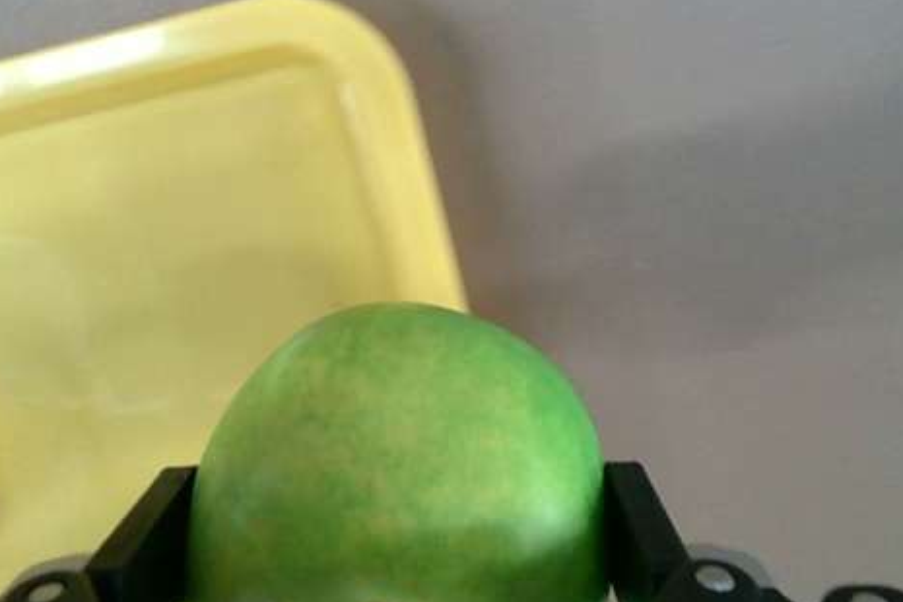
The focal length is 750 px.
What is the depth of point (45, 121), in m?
0.253
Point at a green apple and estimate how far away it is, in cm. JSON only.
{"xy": [399, 507], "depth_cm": 11.8}
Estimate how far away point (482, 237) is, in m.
0.263
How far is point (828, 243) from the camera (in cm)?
25.6
